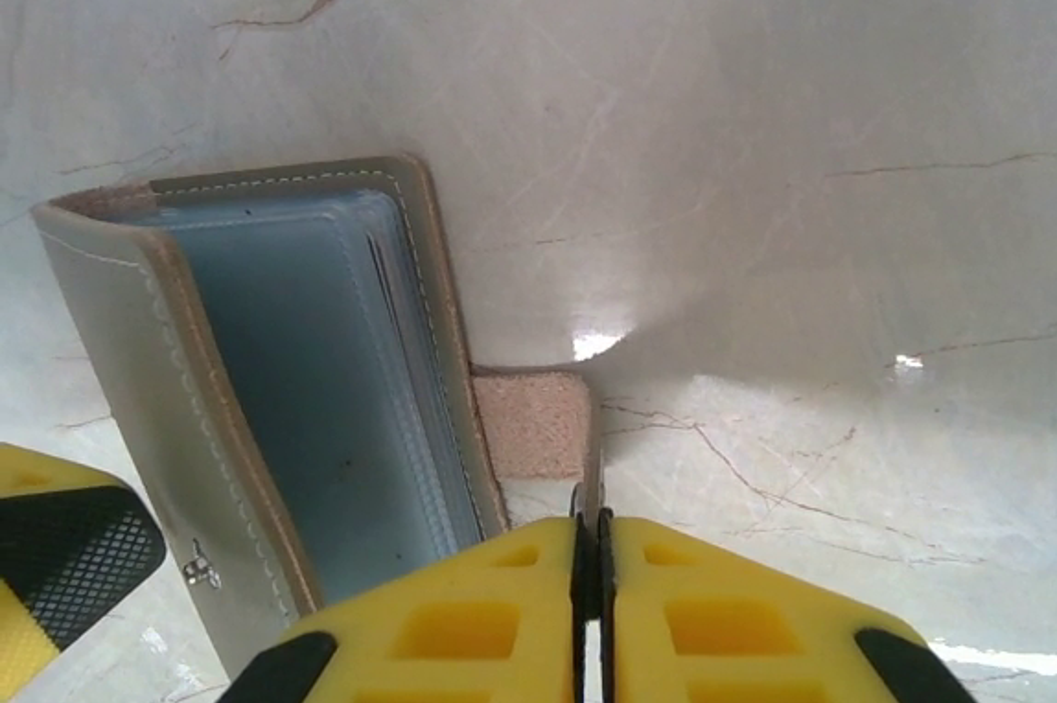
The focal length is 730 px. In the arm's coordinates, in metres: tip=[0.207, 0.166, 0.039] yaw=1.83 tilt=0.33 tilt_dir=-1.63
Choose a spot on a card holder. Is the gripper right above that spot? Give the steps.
Card holder: pixel (267, 321)
Going straight down, the gripper lands at: (650, 428)
Error right in the picture ≈ -0.056 m
Error up in the picture ≈ 0.021 m
Picture right, in the arm's axes = (cos(yaw), sin(yaw)) = (cos(1.83), sin(1.83)) = (-0.256, 0.967)
Picture up, in the arm's axes = (-sin(yaw), cos(yaw)) = (-0.967, -0.256)
Move = error right × picture right + error up × picture up = -0.056 × (-0.256, 0.967) + 0.021 × (-0.967, -0.256) = (-0.006, -0.060) m
Target = tip + move = (0.207, 0.166) + (-0.006, -0.060) = (0.201, 0.106) m
Distance to move = √((-0.006)² + (-0.060)²) = 0.060 m
Lined up (within 0.02 m)? 0.060 ≥ 0.02, so no
